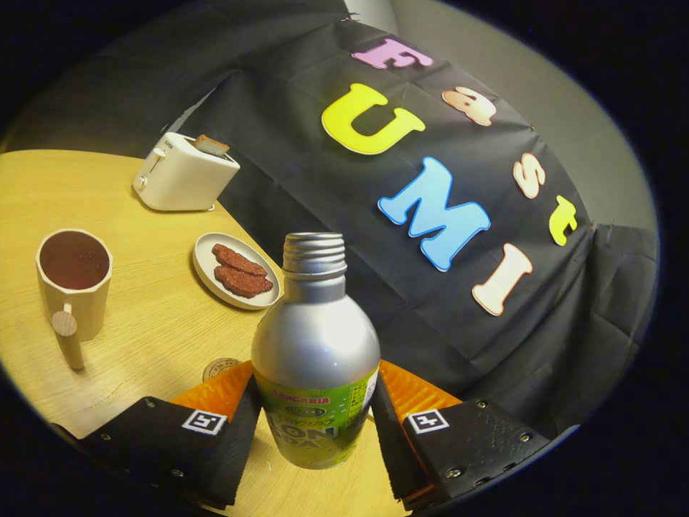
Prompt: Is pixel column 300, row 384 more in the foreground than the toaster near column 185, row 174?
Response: Yes

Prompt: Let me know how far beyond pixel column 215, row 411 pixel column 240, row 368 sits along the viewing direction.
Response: It's 0.05 m deeper.

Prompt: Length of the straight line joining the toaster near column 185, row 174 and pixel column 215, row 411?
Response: Close to 0.49 m.

